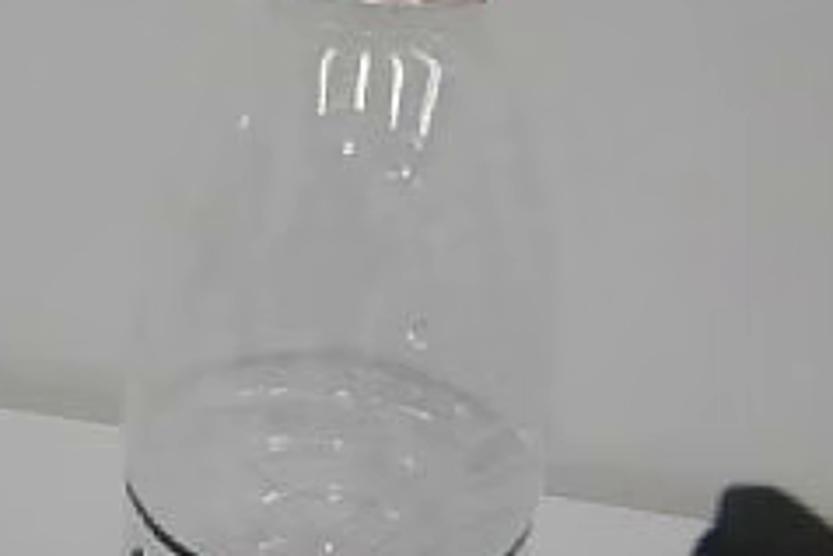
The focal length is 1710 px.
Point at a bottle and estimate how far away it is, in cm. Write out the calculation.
Position in the image: (344, 326)
Opposite edges: (129, 451), (541, 466)
Span in pixels = sqrt((541 - 129)^2 + (466 - 451)^2) = 412 px
True span ≈ 6.0 cm
Distance from the camera = focal length * true span / span in pixels = 1710 * 6.0 / 412 = 24.9 cm
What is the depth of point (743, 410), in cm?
46.8
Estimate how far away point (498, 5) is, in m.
0.433
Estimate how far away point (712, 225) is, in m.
0.447
